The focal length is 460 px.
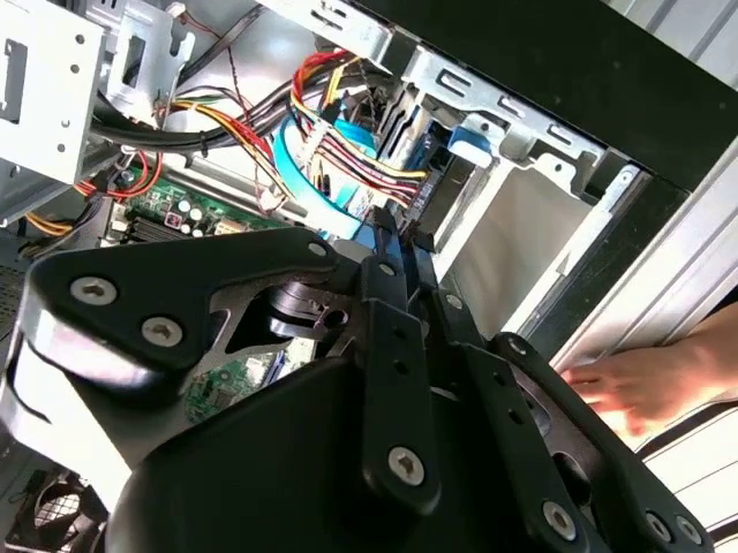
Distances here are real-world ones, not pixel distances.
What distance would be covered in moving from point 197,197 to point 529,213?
23.3 cm

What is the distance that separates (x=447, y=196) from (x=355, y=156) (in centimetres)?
4.5

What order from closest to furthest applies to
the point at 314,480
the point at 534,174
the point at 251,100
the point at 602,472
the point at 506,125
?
the point at 314,480 → the point at 602,472 → the point at 506,125 → the point at 534,174 → the point at 251,100

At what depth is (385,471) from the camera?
61 millimetres

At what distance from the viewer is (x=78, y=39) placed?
0.509 ft

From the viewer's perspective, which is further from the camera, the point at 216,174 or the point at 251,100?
the point at 216,174

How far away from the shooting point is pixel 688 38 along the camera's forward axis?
0.32m

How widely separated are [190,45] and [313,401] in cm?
24.5

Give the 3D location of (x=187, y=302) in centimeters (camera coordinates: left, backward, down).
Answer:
(3.0, -7.7, 0.5)

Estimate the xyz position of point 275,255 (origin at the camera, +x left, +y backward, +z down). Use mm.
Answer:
(21, -102, -4)

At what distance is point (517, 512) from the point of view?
6.6 centimetres

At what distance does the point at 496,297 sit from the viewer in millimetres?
280

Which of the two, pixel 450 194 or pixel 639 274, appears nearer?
pixel 450 194

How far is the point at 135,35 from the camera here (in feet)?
0.80

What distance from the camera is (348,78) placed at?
247mm

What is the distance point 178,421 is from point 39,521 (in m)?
0.37

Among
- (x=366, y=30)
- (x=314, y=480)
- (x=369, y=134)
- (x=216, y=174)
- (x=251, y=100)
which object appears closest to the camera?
(x=314, y=480)

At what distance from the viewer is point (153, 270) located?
0.08 metres

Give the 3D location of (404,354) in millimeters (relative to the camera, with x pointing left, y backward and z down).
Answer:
(-7, -87, 15)

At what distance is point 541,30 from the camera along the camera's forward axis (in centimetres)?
14.9

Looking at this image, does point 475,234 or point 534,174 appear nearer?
point 534,174

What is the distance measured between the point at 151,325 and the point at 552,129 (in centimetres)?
15.6

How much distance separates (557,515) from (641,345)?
1.458 ft
